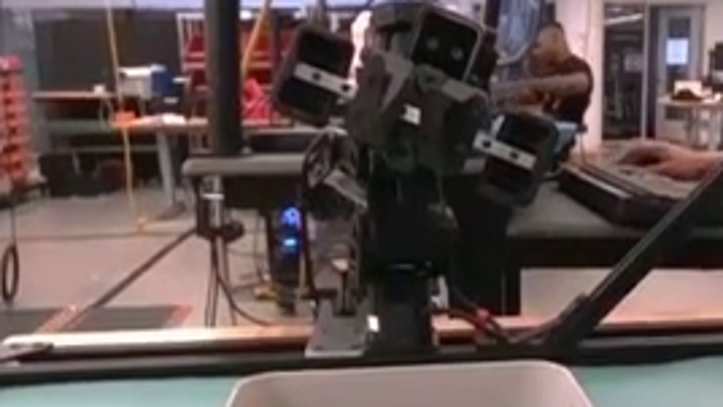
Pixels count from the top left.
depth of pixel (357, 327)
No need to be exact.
Roughly 0.78 meters.
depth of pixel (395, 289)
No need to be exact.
Roughly 0.74 meters.
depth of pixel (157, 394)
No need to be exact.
Roughly 0.83 meters.
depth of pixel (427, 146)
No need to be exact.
Roughly 0.61 meters.
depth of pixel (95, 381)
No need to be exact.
Roughly 0.87 meters.
